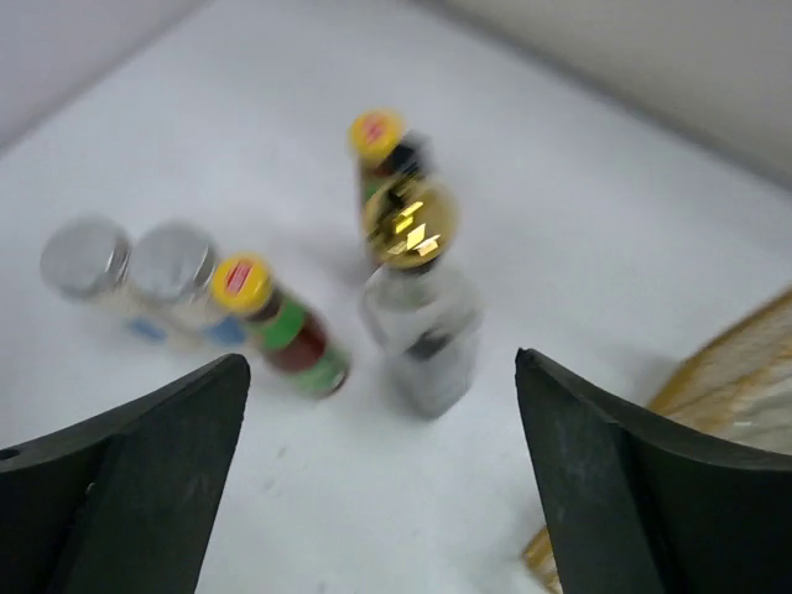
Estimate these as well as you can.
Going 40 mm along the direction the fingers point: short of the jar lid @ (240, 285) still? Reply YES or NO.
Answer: YES
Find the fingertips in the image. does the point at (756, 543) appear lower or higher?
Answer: lower
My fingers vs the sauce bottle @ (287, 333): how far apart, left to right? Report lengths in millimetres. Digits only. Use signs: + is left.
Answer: +64
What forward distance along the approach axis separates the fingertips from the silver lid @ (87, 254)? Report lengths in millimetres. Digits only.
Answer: 160
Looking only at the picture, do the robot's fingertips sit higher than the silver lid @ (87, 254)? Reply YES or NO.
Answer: NO
